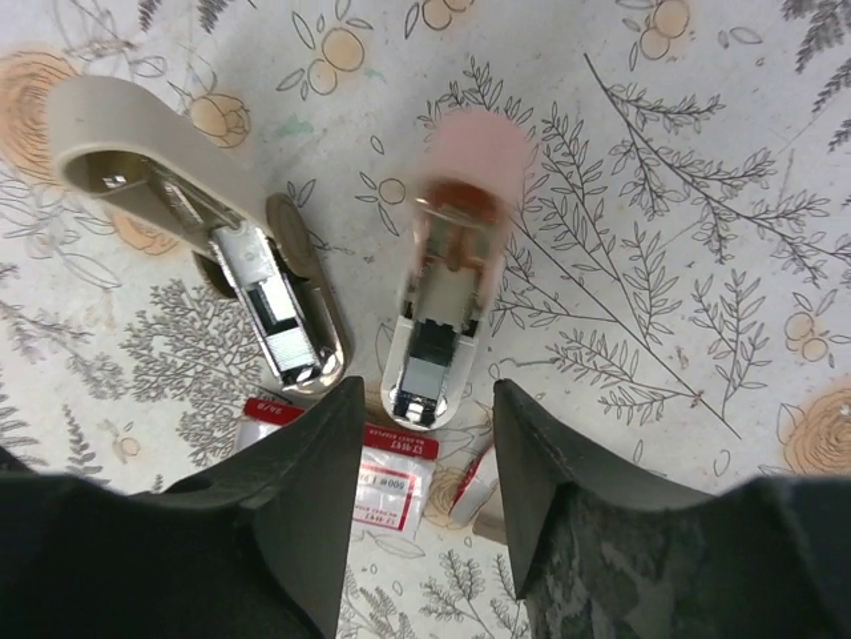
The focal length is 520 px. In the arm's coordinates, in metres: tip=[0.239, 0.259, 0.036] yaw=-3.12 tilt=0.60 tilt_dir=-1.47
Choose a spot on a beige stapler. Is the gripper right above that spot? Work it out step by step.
Beige stapler: at (122, 149)
Spot straight below the gripper: (431, 370)
Error right in the picture ≈ -0.054 m
Error up in the picture ≈ 0.064 m
Picture right, in the arm's axes = (cos(yaw), sin(yaw)) = (cos(-3.12), sin(-3.12)) = (-1.000, -0.022)
Picture up, in the arm's axes = (-sin(yaw), cos(yaw)) = (0.022, -1.000)
Move = error right × picture right + error up × picture up = -0.054 × (-1.000, -0.022) + 0.064 × (0.022, -1.000) = (0.055, -0.063) m
Goal = tip + move = (0.239, 0.259) + (0.055, -0.063) = (0.294, 0.196) m
Length of the move = √(0.055² + (-0.063)²) = 0.084 m
Lined up (within 0.02 m)? 0.084 ≥ 0.02, so no
